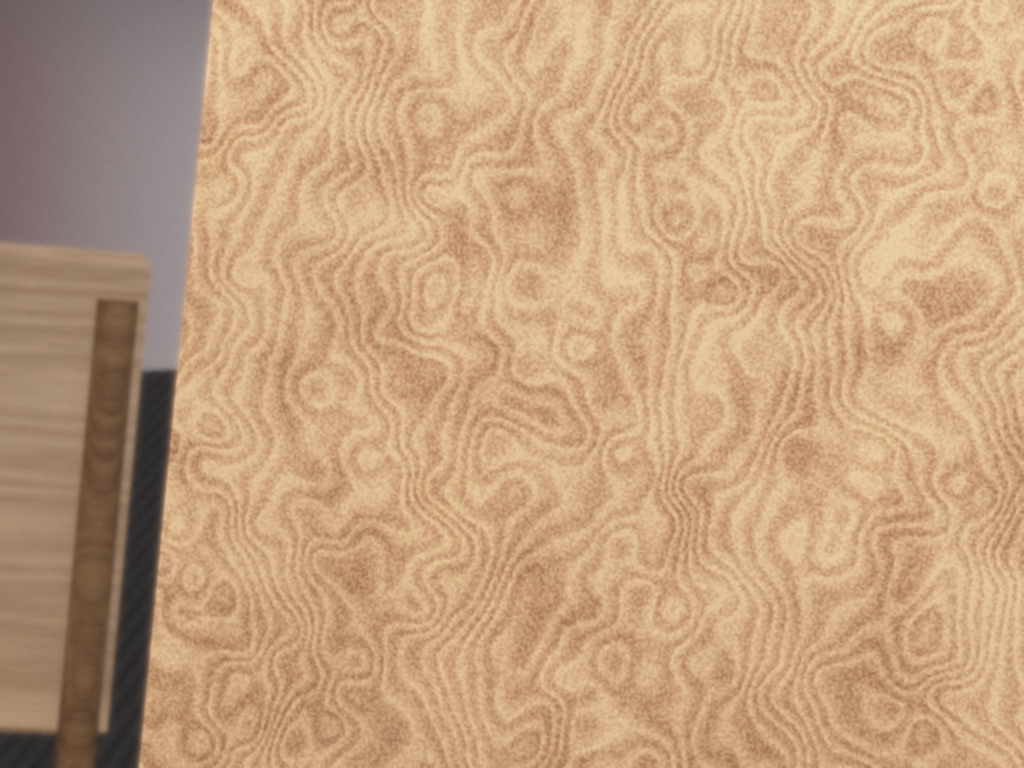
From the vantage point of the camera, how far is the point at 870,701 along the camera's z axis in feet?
2.10

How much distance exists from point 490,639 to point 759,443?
66 mm

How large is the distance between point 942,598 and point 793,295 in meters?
0.06

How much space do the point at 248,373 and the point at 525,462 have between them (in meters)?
0.06

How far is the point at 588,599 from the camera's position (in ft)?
2.13

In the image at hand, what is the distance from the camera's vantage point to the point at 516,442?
649 millimetres

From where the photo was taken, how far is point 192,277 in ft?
2.17

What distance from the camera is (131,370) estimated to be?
228.7 centimetres

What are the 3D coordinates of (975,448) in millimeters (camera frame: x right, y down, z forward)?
(85, 12, 627)

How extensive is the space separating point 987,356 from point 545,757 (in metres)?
0.12

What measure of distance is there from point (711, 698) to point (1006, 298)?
95 millimetres

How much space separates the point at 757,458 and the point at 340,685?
95mm

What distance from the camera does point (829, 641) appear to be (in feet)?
2.10

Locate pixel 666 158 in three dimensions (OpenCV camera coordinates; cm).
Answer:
(2.9, -4.2, 63.4)

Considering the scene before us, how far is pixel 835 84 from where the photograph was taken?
62.3 centimetres

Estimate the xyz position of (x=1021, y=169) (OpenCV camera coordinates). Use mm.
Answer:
(92, -39, 617)

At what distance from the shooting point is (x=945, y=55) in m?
0.62

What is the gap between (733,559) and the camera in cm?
64.2
